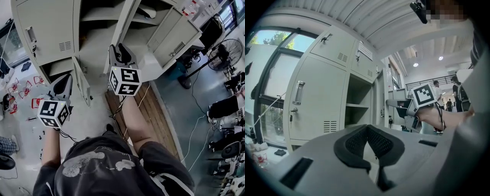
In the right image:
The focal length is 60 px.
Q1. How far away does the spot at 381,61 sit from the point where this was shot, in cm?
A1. roughly 200.8 cm

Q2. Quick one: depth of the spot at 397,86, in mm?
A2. roughly 4525 mm

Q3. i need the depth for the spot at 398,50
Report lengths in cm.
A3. roughly 121.8 cm

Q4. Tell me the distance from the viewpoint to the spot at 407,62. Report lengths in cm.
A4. roughly 453.6 cm

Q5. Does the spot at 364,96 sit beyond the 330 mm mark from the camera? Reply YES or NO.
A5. YES

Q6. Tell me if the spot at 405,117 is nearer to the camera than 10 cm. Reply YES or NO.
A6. NO

